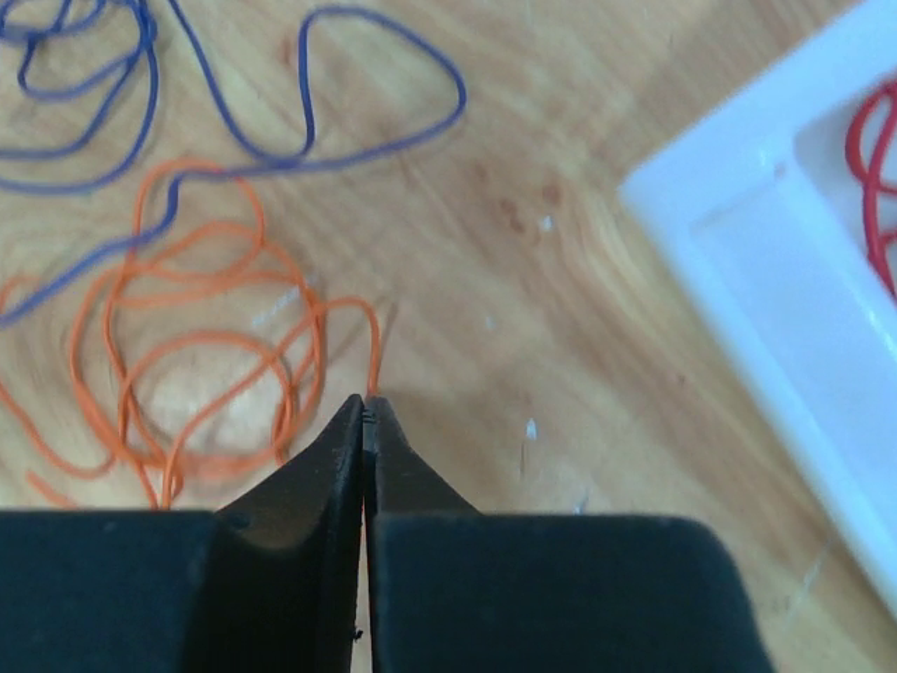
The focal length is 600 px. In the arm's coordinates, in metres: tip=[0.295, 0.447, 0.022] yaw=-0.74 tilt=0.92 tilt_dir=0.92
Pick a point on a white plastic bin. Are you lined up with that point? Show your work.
White plastic bin: pixel (742, 199)
Where the gripper would land, going straight down: (371, 410)
Gap right in the image ≈ 0.072 m
Gap up in the image ≈ 0.041 m
Image right, in the arm's axes = (cos(yaw), sin(yaw)) = (cos(-0.74), sin(-0.74)) = (0.738, -0.674)
Image up, in the arm's axes = (-sin(yaw), cos(yaw)) = (0.674, 0.738)
Move = gap right × image right + gap up × image up = 0.072 × (0.738, -0.674) + 0.041 × (0.674, 0.738) = (0.081, -0.018) m
Goal = tip + move = (0.295, 0.447) + (0.081, -0.018) = (0.376, 0.429) m
Distance to move = √(0.081² + (-0.018)²) = 0.083 m
Lined up (within 0.02 m)? 0.083 ≥ 0.02, so no
